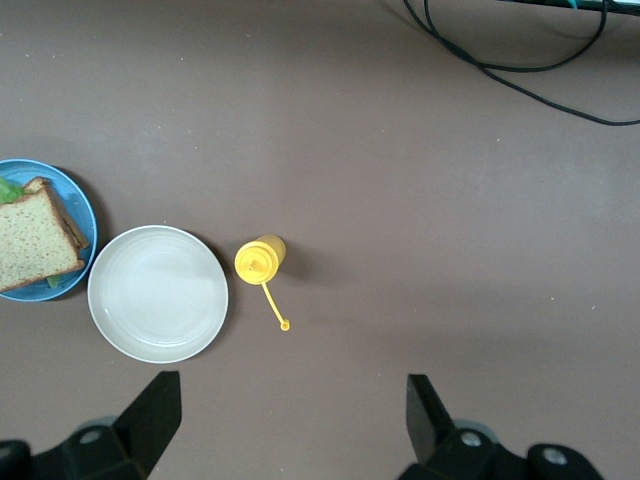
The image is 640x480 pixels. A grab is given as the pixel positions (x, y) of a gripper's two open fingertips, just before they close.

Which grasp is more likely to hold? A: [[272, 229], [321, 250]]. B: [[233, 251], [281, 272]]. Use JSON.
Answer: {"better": "B", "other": "misses"}

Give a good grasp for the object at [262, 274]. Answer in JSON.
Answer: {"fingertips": [[232, 271], [284, 263]]}

